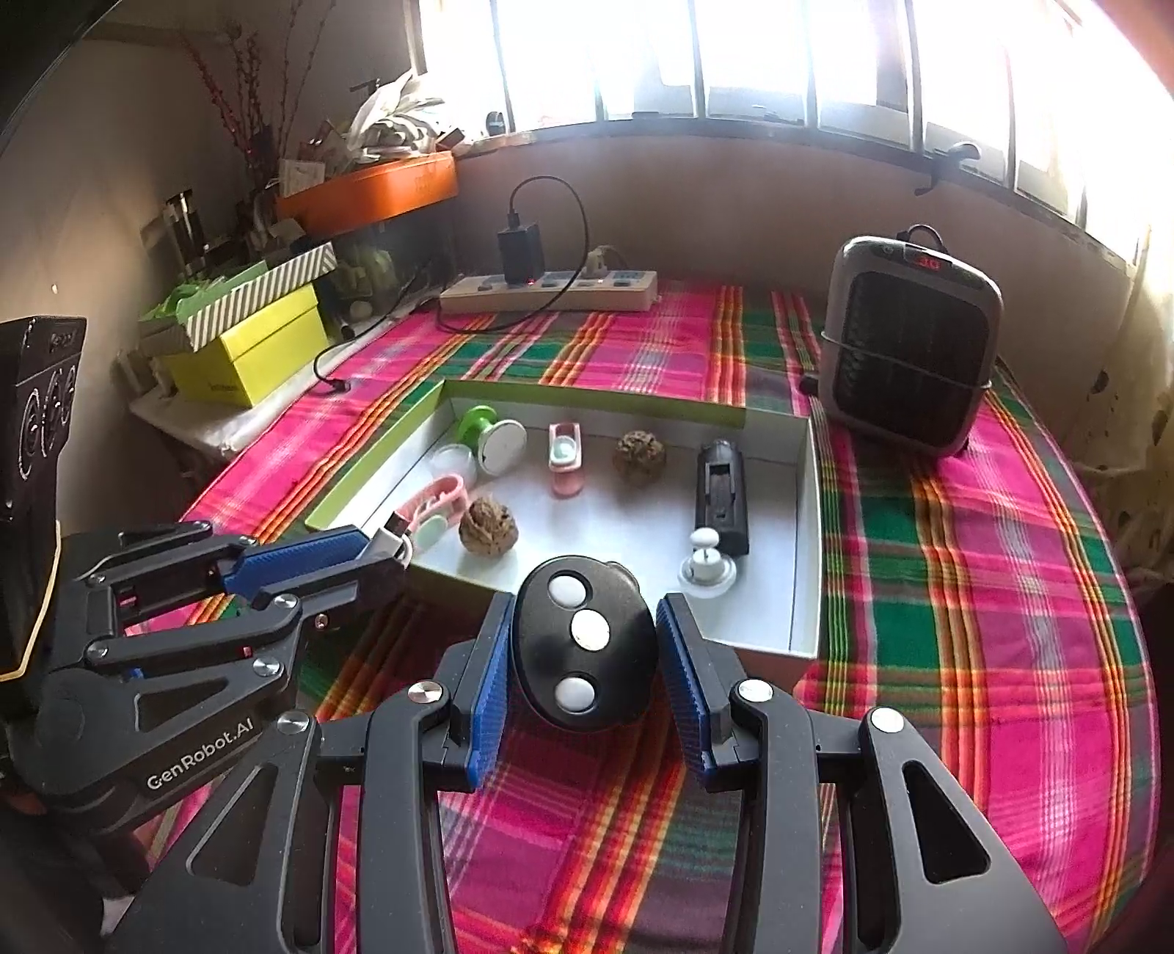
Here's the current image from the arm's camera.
**On the screen, to get to the black three-button remote, which vertical direction does the power strip need to take?**
down

**Is the walnut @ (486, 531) too big across to fit between gripper fingers set to 0.05 m? Answer yes or no.**
no

**To get to the walnut, what vertical direction in the photo does the power strip need to move in?**
down

**Is the power strip positioned nearer to the camera than the black three-button remote, or farther away from it? Answer with closer or farther.**
farther

